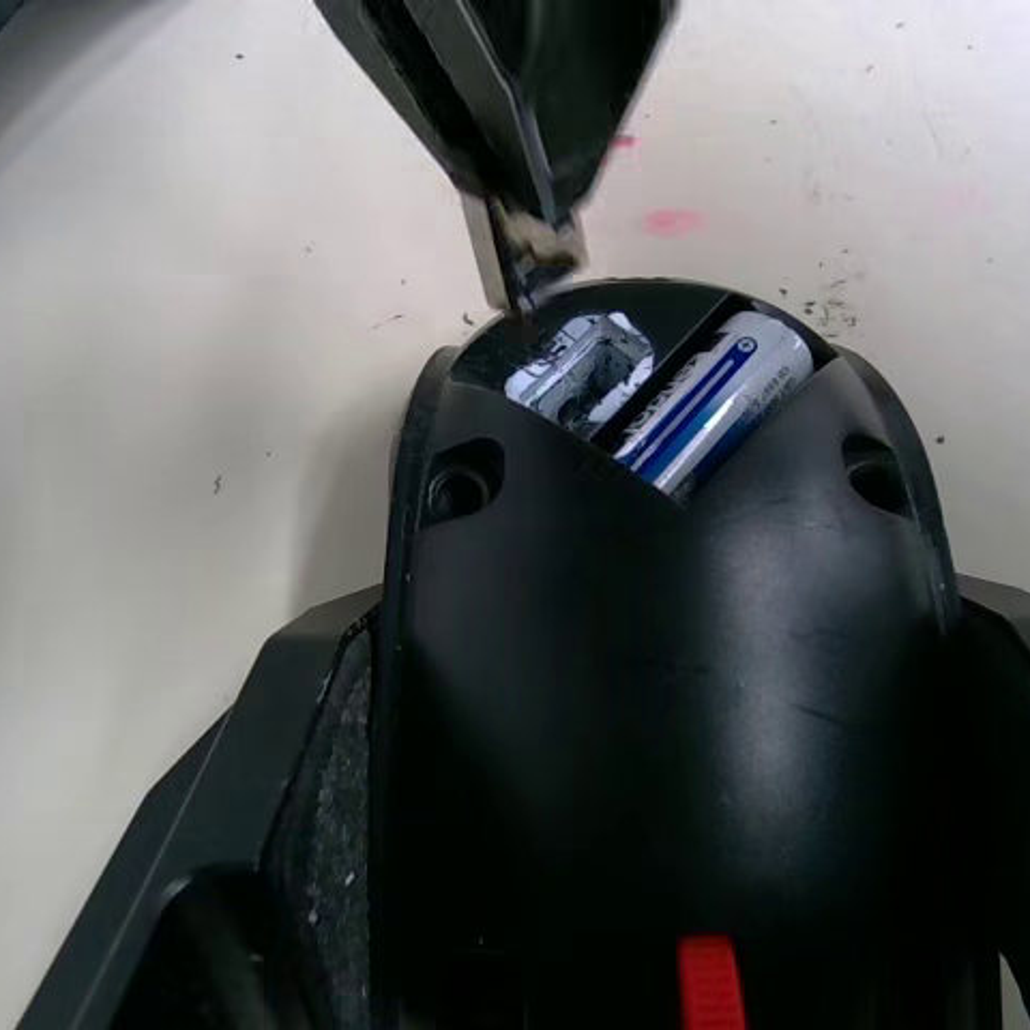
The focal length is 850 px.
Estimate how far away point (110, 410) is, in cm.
12.4
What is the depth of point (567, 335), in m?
0.096
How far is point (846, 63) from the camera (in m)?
0.150
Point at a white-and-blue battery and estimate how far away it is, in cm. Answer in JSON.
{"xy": [756, 363], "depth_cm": 9.3}
